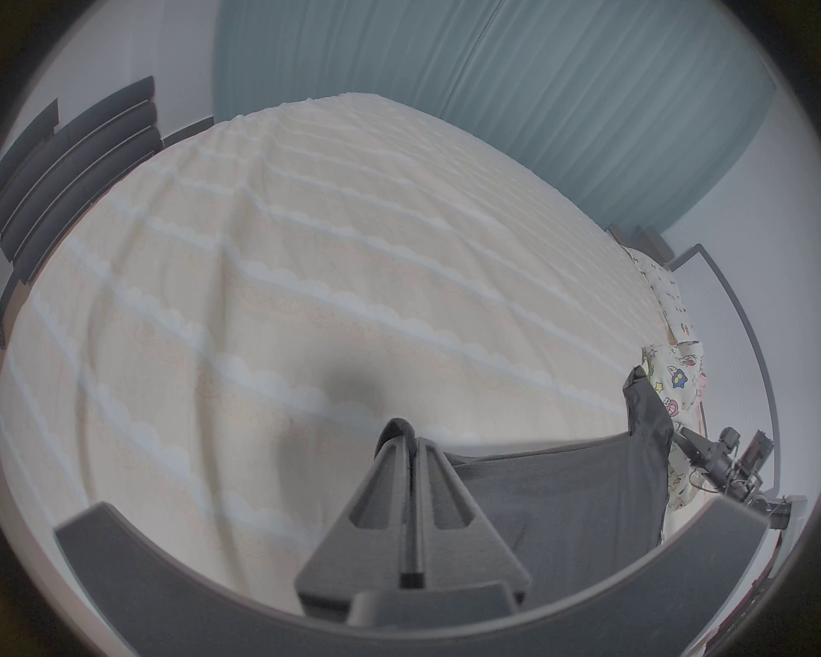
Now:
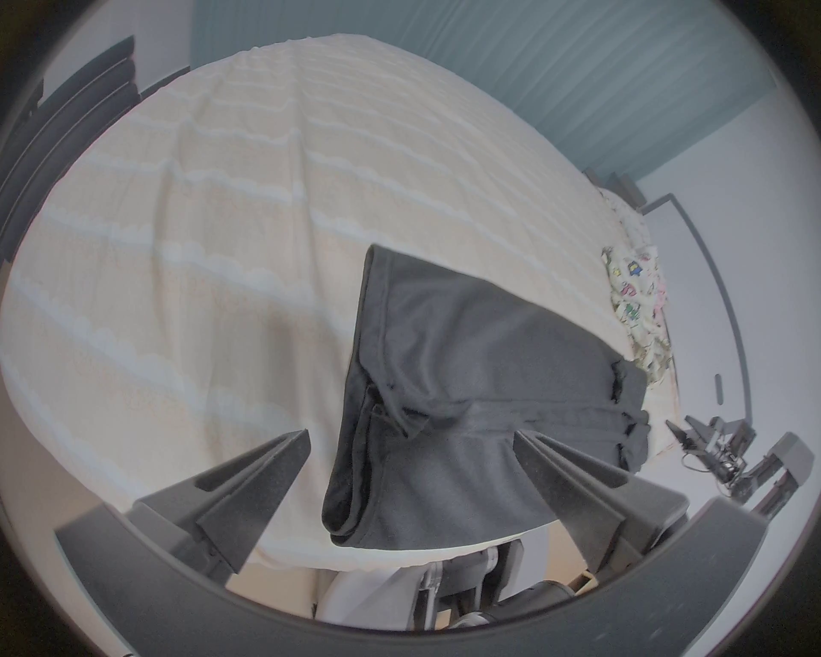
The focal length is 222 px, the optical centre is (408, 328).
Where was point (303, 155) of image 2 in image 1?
[215, 377]
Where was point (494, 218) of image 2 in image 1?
[517, 416]
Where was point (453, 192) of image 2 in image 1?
[456, 394]
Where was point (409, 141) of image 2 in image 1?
[396, 292]
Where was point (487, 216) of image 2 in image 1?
[506, 419]
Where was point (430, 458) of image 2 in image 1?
out of view
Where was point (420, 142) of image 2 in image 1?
[415, 288]
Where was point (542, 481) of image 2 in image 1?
on the gripper
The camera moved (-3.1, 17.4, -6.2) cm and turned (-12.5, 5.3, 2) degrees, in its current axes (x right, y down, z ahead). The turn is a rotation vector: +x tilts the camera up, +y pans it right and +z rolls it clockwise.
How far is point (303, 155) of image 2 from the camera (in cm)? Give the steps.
Same point in image 1: (215, 377)
Lens distortion: too large to triangulate
Depth by eye: about 16.4 cm
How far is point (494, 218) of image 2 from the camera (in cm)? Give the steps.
Same point in image 1: (517, 416)
Lens distortion: too large to triangulate
Depth by eye: about 25.6 cm
